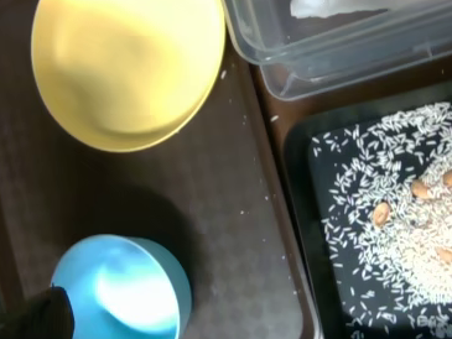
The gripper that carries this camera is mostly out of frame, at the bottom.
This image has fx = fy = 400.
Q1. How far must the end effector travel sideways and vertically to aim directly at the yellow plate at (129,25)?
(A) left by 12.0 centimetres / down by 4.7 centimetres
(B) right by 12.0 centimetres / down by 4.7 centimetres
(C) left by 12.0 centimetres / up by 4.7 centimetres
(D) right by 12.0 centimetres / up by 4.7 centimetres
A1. C

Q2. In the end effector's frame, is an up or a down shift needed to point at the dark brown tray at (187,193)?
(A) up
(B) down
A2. B

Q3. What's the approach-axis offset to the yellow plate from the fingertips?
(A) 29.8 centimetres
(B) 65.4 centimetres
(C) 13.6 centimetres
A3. A

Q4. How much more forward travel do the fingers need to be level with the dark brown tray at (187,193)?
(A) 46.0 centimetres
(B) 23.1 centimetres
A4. B

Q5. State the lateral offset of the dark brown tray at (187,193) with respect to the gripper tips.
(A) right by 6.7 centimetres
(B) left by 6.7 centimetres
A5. B

